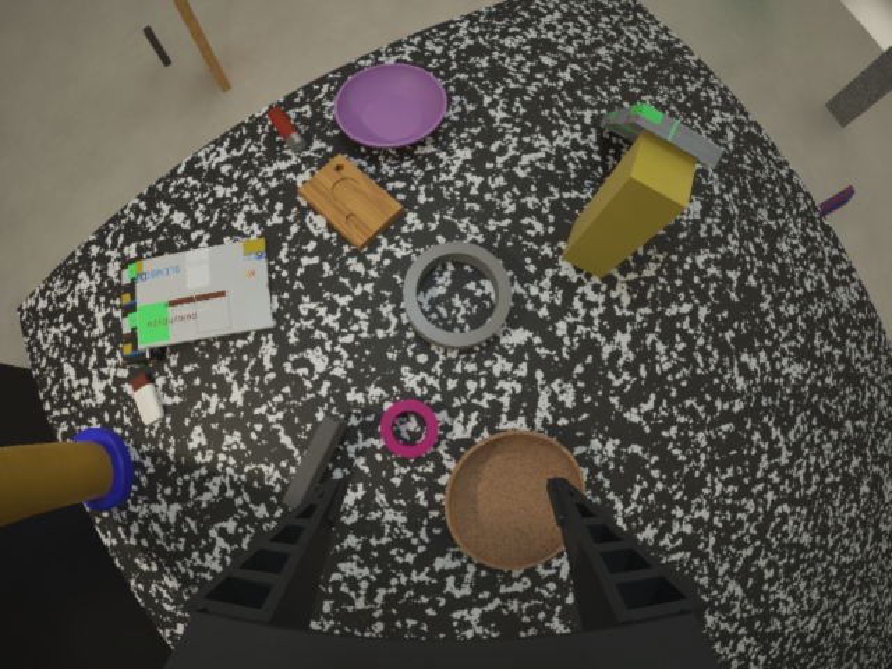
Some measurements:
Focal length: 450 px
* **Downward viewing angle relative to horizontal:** 79 degrees
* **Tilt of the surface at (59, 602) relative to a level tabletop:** 90 degrees
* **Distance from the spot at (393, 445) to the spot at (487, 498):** 3.9 inches
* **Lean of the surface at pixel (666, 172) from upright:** 90 degrees
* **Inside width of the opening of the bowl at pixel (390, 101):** 4.5 inches
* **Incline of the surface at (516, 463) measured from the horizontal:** 0 degrees
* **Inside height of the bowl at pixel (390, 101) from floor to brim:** 1.1 inches
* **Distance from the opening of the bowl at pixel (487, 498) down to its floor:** 1.2 inches
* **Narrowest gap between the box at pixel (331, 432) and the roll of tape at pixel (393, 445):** 1.2 inches
